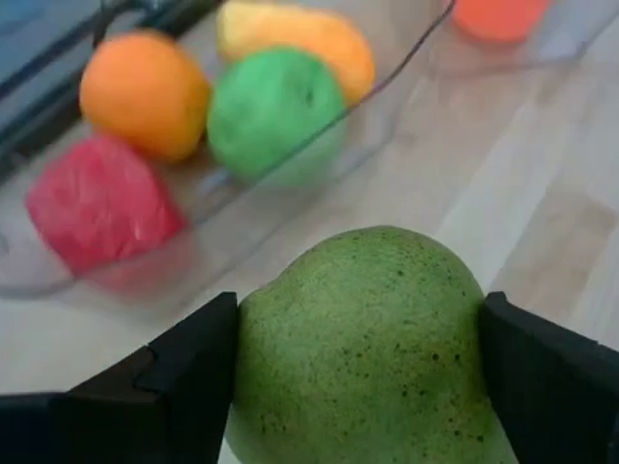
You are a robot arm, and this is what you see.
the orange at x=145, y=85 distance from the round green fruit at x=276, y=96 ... 8.2 centimeters
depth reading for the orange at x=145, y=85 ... 23.6 centimeters
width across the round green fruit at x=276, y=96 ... 7.2 centimeters
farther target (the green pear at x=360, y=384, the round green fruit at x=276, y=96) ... the round green fruit
